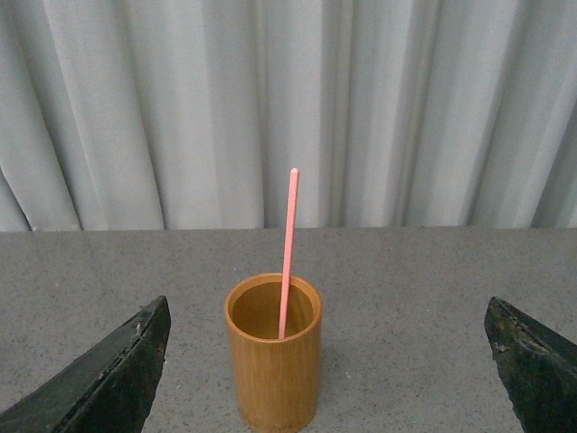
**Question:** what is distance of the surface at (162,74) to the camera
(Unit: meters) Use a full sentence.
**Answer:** Judging by eye, the surface at (162,74) is 0.553 m from the camera.

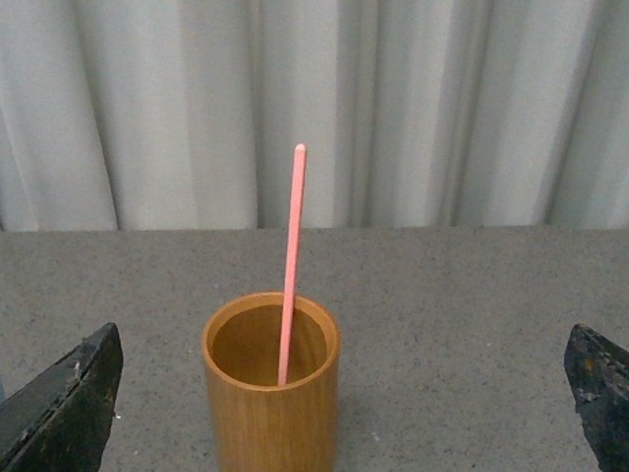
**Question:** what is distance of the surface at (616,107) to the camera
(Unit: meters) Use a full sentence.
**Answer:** Judging by eye, the surface at (616,107) is 0.629 m from the camera.

